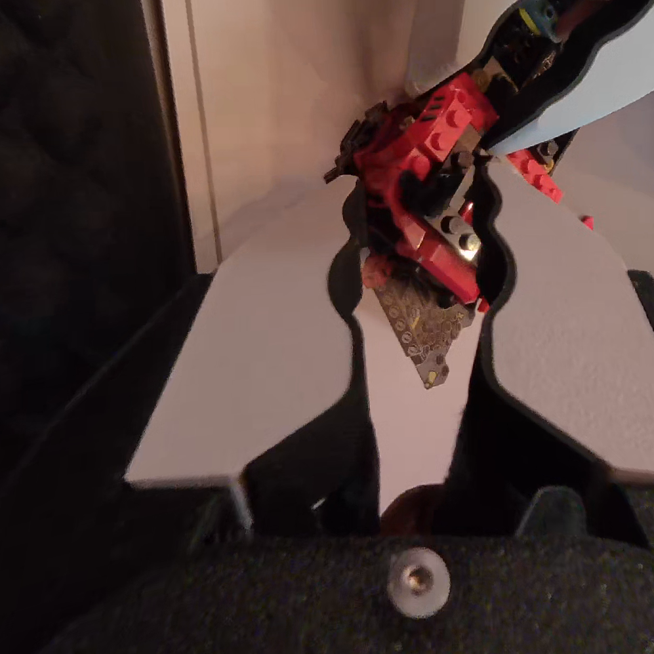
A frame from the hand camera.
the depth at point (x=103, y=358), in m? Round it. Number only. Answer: 0.12
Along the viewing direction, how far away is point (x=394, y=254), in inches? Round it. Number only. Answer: 6
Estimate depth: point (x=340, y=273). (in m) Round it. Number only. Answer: 0.10
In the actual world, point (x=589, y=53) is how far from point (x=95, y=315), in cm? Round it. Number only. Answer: 13
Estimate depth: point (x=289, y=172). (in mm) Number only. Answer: 143
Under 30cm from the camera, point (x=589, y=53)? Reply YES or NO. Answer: YES
